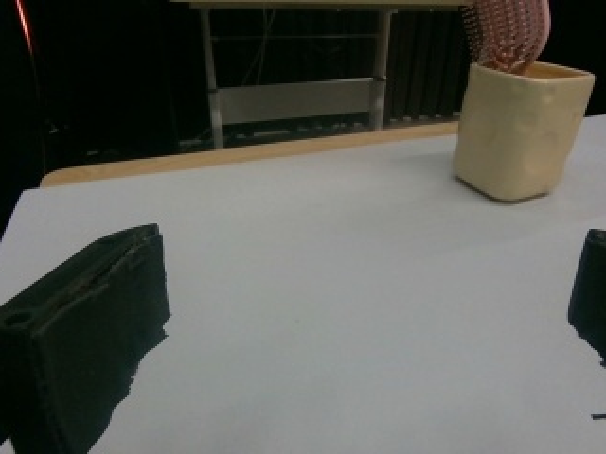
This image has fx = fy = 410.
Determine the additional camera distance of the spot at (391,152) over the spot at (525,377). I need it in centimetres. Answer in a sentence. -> I'd say 27.0 centimetres.
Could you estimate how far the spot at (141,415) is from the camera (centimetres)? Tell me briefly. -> Approximately 19.3 centimetres.
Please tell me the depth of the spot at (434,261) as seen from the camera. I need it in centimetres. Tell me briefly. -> Close to 29.2 centimetres.
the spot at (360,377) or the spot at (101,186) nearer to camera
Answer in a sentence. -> The spot at (360,377) is in front.
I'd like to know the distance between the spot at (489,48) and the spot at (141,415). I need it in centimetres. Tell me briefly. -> About 37.6 centimetres apart.
